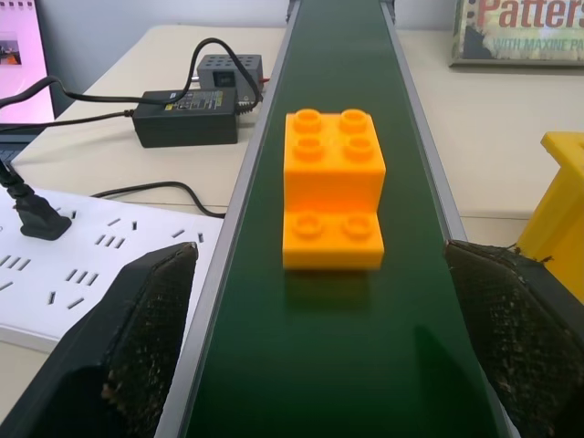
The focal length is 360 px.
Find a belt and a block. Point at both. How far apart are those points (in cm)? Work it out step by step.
Belt: at (348, 347), depth ≈ 10.6 cm
Block: at (330, 187), depth ≈ 11.8 cm
Difference in the image plane ≈ 4.8 cm
Depth difference = 11.8 - 10.6 = 1.2 cm
Straight-line distance = √(difference in the image plane² + depth difference²) = √(4.8² + 1.2²) = 4.9 cm
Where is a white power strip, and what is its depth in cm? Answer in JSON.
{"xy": [82, 265], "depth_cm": 19.5}
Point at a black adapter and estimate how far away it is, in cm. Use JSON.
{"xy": [187, 114], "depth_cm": 30.7}
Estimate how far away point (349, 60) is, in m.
0.272
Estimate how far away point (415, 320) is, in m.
0.112
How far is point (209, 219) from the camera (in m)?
0.217
